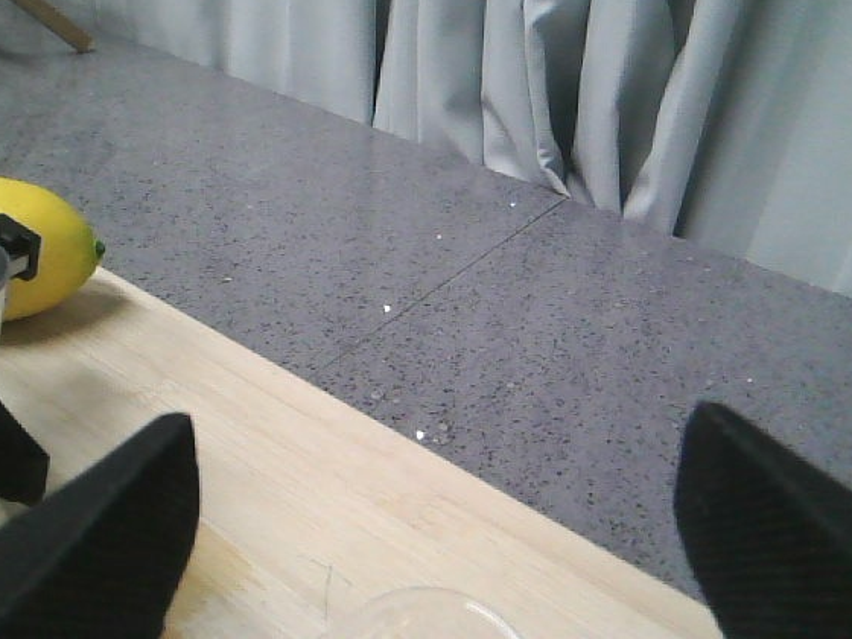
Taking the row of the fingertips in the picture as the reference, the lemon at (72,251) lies above it.
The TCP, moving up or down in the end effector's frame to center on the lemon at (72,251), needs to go 41 millimeters down.
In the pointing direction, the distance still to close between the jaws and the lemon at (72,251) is 210 millimeters.
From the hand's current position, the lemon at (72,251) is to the left.
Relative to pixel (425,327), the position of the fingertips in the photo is lower.
